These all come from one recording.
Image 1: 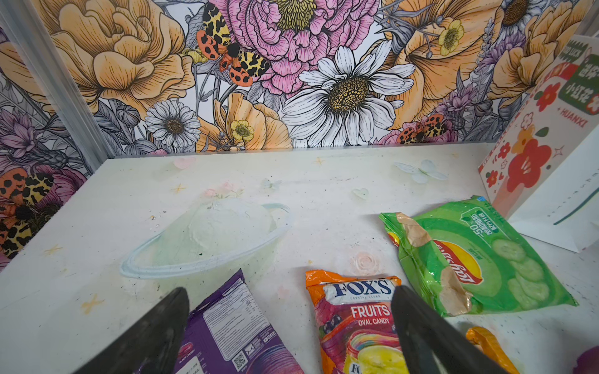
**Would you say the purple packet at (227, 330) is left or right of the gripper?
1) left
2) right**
1

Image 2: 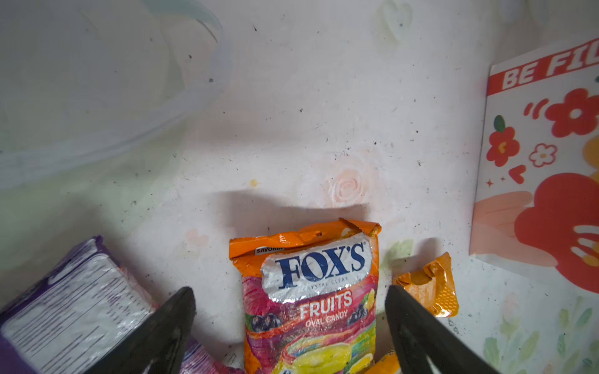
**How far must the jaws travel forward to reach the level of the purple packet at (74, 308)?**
1.9cm.

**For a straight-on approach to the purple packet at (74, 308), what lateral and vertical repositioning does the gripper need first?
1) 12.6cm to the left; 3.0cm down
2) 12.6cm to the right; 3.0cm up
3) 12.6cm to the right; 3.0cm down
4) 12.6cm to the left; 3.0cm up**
1

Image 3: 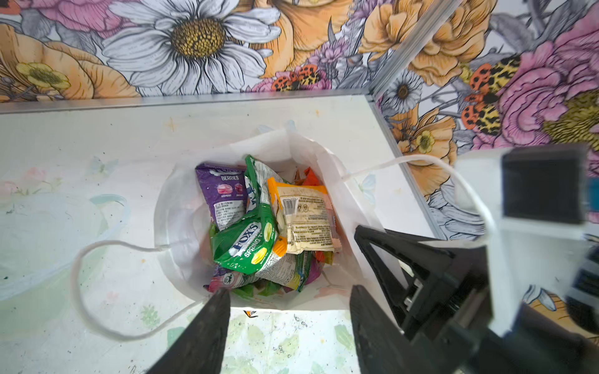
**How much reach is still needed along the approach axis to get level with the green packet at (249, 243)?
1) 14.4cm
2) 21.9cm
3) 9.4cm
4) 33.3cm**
3

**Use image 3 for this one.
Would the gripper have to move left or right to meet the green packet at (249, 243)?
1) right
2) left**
2

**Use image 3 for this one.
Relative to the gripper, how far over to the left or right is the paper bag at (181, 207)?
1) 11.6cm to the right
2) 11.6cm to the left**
2

